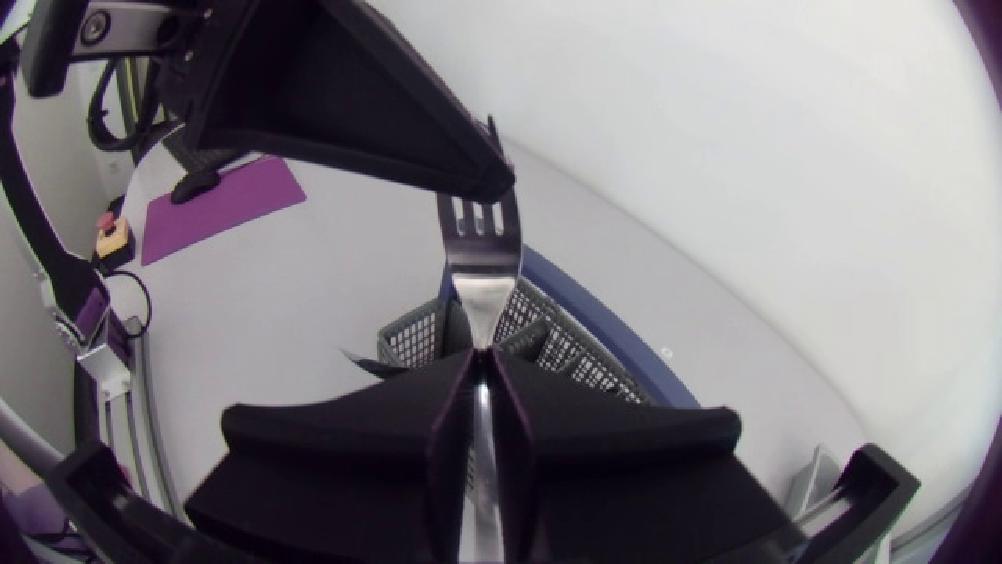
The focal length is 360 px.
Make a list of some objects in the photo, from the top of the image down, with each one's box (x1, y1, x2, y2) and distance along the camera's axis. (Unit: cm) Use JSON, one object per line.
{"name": "black keyboard", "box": [163, 127, 249, 172], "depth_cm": 62.2}
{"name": "purple mouse pad", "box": [141, 157, 305, 266], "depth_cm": 60.2}
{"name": "black computer mouse", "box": [171, 169, 221, 204], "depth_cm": 52.7}
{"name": "gray plastic basket", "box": [377, 279, 653, 404], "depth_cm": 31.9}

